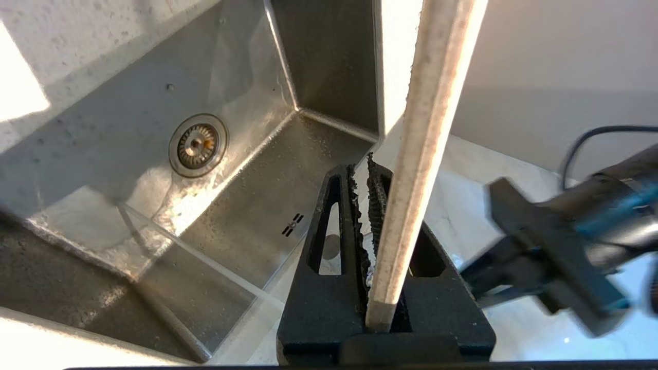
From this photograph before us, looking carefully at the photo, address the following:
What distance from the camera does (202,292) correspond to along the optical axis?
1.792 feet

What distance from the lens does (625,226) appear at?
20.5 centimetres

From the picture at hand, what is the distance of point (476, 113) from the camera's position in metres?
0.72

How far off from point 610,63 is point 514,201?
471 millimetres

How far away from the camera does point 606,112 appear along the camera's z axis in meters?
0.57

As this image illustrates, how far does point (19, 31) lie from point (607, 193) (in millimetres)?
519

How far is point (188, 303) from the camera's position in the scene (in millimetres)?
539

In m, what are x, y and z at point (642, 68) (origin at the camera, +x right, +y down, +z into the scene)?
(0.487, -0.182, 0.505)

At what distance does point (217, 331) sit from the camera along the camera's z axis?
511 mm

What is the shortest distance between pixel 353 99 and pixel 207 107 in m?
0.27

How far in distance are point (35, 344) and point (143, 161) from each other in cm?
29.7

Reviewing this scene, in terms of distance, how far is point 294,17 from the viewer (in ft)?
1.81

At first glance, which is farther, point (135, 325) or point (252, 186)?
point (252, 186)

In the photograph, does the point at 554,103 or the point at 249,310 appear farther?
the point at 554,103

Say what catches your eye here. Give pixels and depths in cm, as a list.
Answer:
- steel sink [103, 92]: 40.8 cm

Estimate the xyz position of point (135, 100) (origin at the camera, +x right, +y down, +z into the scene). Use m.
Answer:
(-0.261, -0.115, 0.445)

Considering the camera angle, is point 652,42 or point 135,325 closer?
point 135,325

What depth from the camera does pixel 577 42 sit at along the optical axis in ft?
1.73
